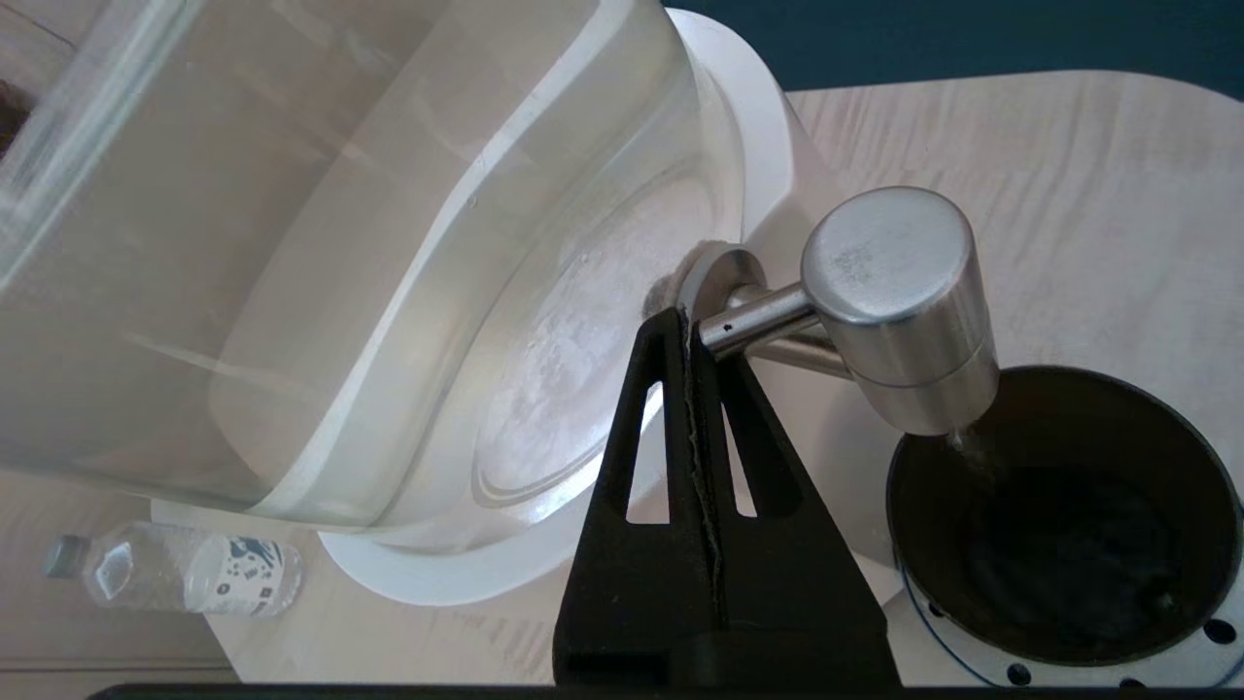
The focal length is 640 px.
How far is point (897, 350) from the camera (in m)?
0.09
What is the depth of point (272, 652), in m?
0.61
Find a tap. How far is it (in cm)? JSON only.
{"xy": [900, 291], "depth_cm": 8.8}
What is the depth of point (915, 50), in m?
0.45
